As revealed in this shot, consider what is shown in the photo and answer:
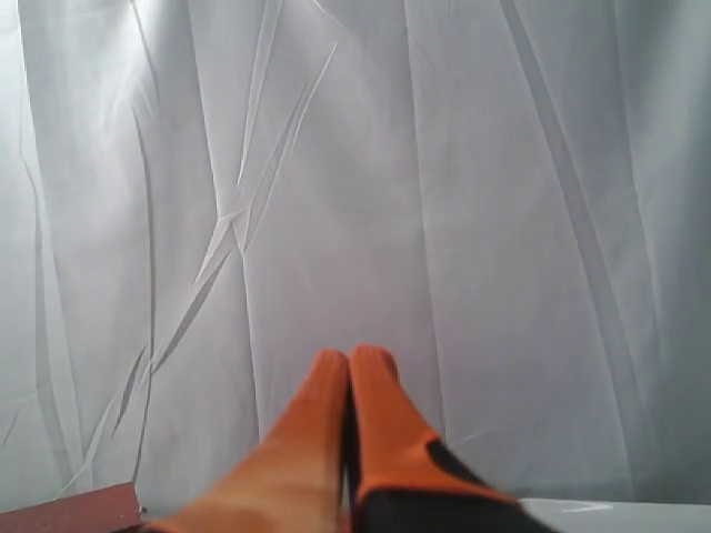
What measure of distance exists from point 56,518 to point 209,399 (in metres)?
0.235

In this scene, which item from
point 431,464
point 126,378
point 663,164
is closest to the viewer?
point 431,464

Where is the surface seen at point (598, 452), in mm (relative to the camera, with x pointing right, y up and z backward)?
(306, -262, -692)

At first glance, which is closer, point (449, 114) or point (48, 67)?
point (449, 114)

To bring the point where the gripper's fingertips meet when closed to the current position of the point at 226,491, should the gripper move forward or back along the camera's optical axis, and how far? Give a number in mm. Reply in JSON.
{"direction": "back", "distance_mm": 54}

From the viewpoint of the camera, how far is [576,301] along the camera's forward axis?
0.694 metres

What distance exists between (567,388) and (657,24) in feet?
1.509

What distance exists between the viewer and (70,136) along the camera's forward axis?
2.520 ft

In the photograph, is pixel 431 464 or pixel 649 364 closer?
pixel 431 464

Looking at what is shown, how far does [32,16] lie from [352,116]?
476mm

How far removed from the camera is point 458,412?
710 millimetres

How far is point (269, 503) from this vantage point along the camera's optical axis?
0.207ft

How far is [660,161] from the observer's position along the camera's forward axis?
678mm

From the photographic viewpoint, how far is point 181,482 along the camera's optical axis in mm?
749

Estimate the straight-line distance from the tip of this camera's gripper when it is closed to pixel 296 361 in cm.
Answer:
62.8

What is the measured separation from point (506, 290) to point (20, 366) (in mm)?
677

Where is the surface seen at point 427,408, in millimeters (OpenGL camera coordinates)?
(95, -214, -713)

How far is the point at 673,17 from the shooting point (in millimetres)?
668

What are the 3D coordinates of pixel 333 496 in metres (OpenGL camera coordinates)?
(-0.002, -0.030, -0.066)

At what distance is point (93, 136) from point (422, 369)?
1.803 feet

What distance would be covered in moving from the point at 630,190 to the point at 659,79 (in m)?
0.138

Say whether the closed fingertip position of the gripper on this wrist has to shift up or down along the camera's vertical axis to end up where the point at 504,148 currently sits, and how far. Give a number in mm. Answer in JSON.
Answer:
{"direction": "up", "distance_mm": 153}

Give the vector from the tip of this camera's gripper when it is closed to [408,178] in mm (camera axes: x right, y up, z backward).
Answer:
(71, 117, -592)

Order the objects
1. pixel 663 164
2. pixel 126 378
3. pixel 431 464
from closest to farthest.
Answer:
pixel 431 464 → pixel 663 164 → pixel 126 378

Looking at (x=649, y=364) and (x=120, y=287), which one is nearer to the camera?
(x=649, y=364)

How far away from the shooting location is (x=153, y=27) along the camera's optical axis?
0.755 m

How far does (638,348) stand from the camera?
2.253 ft
